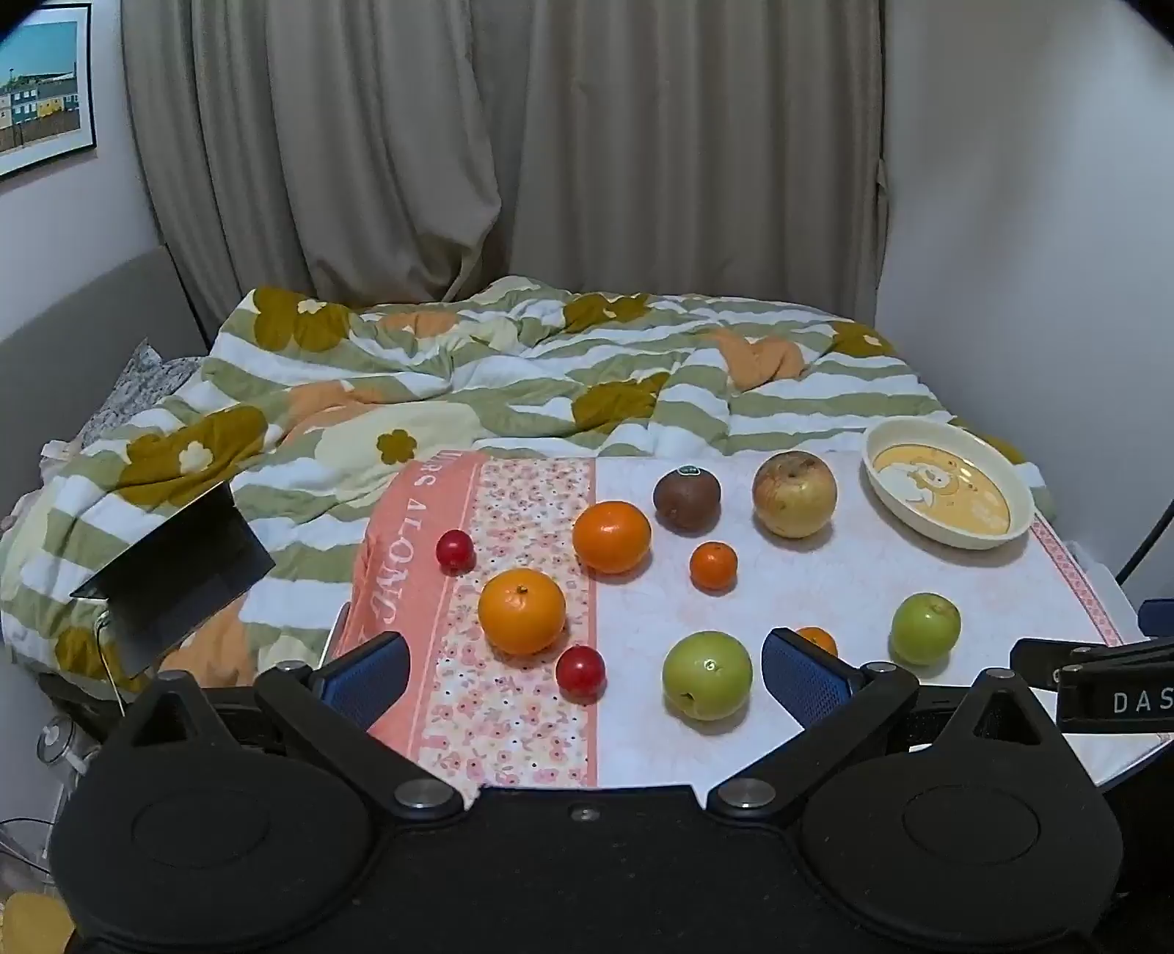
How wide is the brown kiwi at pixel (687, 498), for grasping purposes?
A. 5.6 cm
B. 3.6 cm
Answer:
A
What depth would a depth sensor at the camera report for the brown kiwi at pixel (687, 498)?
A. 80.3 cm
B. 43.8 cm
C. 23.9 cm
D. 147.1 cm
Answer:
B
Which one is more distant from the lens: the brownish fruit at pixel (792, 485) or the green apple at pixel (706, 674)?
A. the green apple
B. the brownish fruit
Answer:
B
